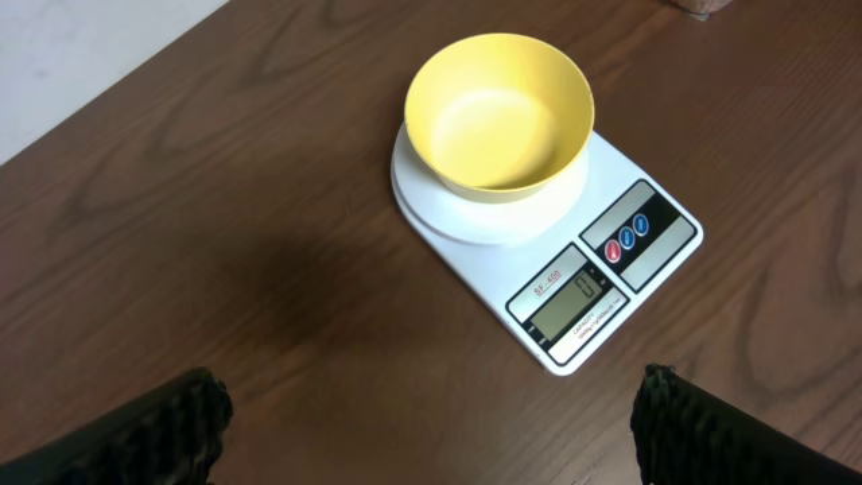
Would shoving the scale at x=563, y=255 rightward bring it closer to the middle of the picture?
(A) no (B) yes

(A) no

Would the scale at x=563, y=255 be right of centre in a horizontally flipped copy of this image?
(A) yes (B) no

(B) no

